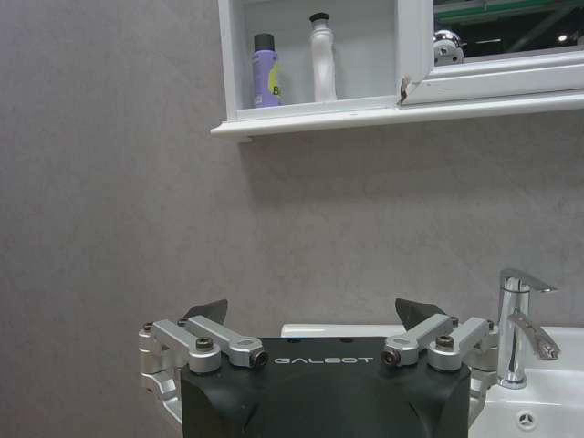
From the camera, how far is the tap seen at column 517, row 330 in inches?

About 21.9 inches

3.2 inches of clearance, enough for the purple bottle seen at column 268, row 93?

Yes

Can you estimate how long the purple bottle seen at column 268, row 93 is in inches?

About 4.6 inches

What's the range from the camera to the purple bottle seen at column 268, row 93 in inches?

About 23.4 inches

